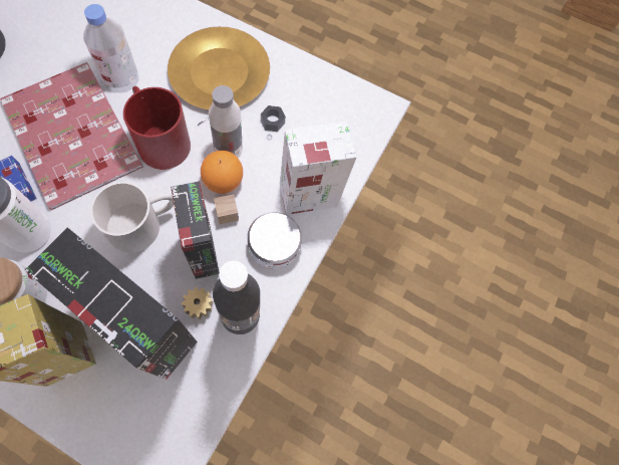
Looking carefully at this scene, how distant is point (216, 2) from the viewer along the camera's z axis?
1.846 m

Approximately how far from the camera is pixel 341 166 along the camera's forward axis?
0.671m

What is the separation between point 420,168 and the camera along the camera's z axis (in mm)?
1679

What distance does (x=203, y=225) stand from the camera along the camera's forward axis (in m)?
0.611

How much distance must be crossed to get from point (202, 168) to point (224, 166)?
39 mm

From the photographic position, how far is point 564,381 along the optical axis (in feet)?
4.854

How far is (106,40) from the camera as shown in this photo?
2.423ft

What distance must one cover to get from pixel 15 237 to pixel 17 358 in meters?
0.235

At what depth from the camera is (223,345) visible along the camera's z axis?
0.716 m

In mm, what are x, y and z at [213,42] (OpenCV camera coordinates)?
(-181, -355, 895)

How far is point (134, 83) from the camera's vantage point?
850mm

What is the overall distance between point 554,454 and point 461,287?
50.2 centimetres

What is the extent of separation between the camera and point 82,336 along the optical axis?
0.675 meters

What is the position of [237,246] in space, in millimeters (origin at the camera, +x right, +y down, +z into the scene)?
(-116, 22, 771)

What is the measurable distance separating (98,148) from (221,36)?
31.2cm

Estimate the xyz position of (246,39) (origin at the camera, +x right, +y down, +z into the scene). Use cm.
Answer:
(-11.9, -36.0, 89.8)

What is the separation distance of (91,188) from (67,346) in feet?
0.945
